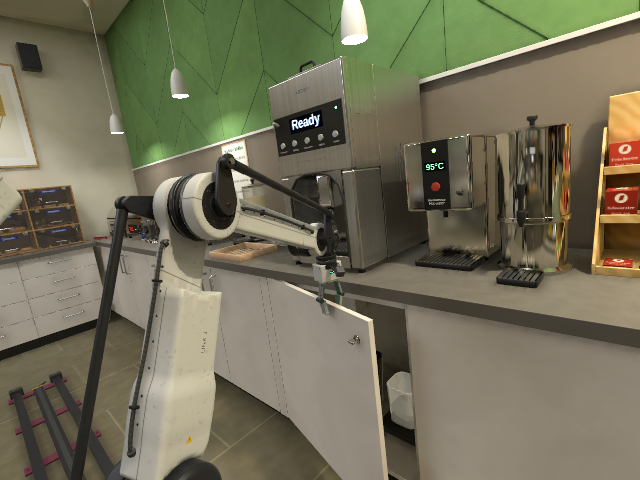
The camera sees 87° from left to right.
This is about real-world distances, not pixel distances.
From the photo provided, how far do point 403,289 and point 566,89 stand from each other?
87.4 cm

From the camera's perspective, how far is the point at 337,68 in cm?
108.2

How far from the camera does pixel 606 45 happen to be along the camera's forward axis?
103.3cm

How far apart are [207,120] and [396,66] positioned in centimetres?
168.1

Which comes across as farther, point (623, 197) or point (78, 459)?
point (623, 197)

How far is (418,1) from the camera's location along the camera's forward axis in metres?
1.38

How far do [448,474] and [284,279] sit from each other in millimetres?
851

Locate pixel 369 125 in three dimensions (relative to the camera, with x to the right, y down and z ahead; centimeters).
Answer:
(17.4, -40.4, 118.4)

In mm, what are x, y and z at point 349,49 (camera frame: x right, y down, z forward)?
(145, -935, 1649)

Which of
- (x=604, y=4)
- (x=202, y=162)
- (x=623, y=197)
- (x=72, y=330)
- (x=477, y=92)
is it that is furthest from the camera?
(x=72, y=330)

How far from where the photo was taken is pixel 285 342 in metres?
1.46

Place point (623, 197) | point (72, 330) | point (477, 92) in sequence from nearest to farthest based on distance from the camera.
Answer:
point (623, 197) < point (477, 92) < point (72, 330)

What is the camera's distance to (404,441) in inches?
54.08

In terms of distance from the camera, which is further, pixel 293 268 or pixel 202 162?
pixel 202 162

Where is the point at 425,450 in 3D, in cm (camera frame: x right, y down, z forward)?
(34.2, 68.3, 109.0)

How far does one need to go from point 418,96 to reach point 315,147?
56.0cm

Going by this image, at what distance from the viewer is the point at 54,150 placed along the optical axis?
3410 mm

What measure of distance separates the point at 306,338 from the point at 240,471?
2.410 ft

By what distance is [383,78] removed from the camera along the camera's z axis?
48.64 inches

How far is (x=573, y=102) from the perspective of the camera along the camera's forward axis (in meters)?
1.11

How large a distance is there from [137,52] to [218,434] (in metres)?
3.40

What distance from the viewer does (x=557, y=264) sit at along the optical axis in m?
0.97
